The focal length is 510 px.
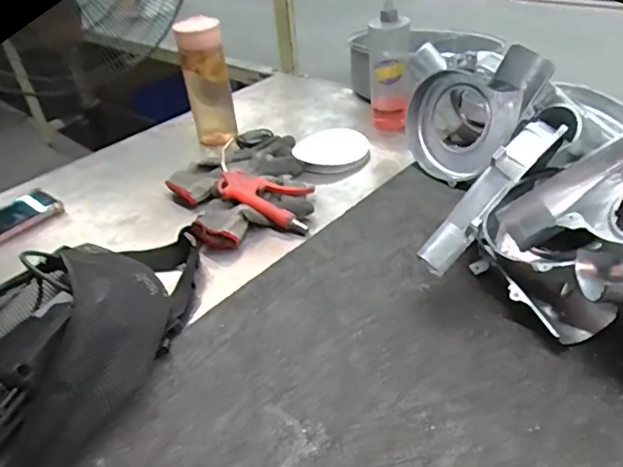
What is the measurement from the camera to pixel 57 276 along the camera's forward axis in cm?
60.1

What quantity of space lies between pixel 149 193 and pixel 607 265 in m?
0.593

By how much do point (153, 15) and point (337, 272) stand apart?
1142 millimetres

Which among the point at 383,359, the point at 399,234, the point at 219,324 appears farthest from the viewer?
the point at 399,234

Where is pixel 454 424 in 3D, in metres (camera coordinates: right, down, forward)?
(0.116, 0.155, 0.414)

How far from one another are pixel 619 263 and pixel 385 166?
15.79 inches

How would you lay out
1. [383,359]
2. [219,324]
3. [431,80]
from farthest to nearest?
[431,80] → [219,324] → [383,359]

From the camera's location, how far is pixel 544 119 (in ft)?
1.700

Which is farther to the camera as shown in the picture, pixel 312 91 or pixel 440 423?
pixel 312 91

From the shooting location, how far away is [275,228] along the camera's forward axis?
2.138ft

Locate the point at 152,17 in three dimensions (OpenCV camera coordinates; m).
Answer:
(-0.438, -0.597, 1.399)

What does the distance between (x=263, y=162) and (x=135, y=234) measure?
0.699 feet

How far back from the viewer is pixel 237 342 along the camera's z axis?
508 millimetres

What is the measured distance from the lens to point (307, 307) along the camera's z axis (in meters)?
0.541

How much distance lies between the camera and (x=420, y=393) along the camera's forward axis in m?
0.440

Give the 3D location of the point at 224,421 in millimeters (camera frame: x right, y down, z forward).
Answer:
(-75, 162, 436)

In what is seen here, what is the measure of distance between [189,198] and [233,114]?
253 millimetres

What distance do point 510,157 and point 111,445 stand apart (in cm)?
43.2

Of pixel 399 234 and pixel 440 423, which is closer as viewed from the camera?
pixel 440 423

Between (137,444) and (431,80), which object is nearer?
(137,444)

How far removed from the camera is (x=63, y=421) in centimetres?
41.2

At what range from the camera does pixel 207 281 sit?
0.594 meters

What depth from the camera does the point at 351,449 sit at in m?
0.405
